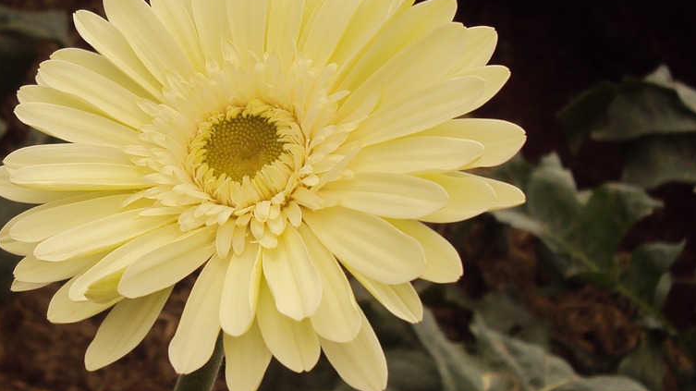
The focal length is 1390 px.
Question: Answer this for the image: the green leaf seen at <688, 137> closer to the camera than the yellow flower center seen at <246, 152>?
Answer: no

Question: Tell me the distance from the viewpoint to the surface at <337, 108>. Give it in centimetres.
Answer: It's about 27.4 centimetres away.

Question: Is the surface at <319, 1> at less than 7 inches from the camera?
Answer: no

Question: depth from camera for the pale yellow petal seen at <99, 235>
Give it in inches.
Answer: The camera is 10.2 inches from the pale yellow petal seen at <99, 235>.

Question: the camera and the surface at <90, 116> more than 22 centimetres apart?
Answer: yes

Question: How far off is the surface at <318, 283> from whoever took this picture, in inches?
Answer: Somewhere near 9.8 inches.

